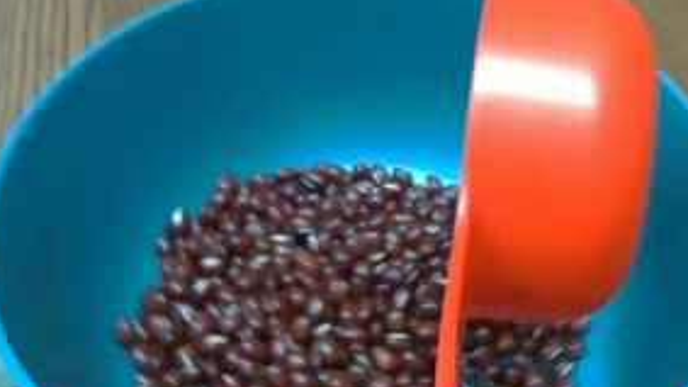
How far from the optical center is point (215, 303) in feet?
0.715

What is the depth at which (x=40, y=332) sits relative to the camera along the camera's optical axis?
0.172 meters

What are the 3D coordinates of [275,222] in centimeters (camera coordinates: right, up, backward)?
(-1.9, -0.9, -24.2)

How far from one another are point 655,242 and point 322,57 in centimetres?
11.4

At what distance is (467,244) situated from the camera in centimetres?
12.2

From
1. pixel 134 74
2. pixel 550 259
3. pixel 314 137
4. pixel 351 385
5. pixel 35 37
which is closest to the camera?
pixel 550 259

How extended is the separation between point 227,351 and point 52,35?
23.6 centimetres

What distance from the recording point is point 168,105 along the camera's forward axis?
231mm

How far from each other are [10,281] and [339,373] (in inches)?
3.07

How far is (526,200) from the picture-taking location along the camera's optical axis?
4.64 inches

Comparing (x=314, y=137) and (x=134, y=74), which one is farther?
(x=314, y=137)

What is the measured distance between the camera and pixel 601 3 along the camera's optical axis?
0.125 metres

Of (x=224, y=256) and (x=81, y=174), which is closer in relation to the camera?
(x=81, y=174)

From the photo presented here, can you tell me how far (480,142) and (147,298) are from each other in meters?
0.125

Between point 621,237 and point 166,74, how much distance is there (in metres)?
0.146

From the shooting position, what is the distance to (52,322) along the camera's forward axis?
0.598 ft

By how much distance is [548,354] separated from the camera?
21.0 centimetres

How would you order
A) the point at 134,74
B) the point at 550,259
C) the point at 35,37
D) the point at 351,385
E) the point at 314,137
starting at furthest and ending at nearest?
the point at 35,37 > the point at 314,137 > the point at 134,74 > the point at 351,385 > the point at 550,259

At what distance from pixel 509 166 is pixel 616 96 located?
1.9cm

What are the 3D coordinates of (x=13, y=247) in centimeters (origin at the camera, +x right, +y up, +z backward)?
(-6.9, -1.2, -17.8)

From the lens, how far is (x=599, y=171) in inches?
4.53

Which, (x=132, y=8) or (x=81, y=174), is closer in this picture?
(x=81, y=174)

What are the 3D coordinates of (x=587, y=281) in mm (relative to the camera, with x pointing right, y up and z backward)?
(39, -14, -123)
